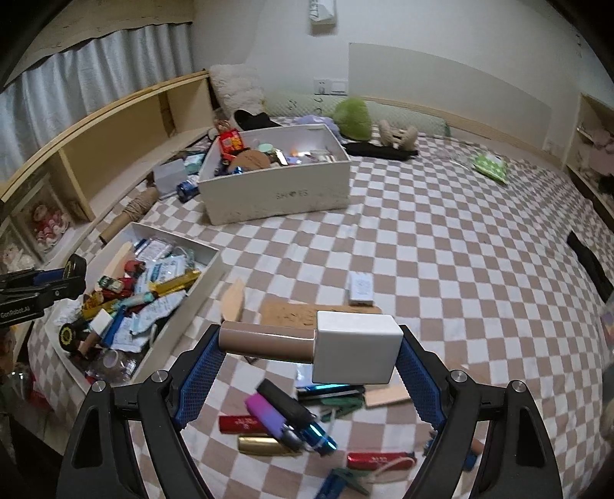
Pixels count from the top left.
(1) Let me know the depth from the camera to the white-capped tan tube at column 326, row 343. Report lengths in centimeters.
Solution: 9.4 centimeters
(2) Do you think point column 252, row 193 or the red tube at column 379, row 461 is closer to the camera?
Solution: the red tube at column 379, row 461
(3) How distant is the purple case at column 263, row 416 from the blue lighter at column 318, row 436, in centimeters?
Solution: 6.4 centimeters
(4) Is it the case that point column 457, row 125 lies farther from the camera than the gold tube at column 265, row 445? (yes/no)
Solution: yes
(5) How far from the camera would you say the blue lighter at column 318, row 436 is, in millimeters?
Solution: 208 millimeters
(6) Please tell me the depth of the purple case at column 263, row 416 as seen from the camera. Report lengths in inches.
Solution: 8.6 inches
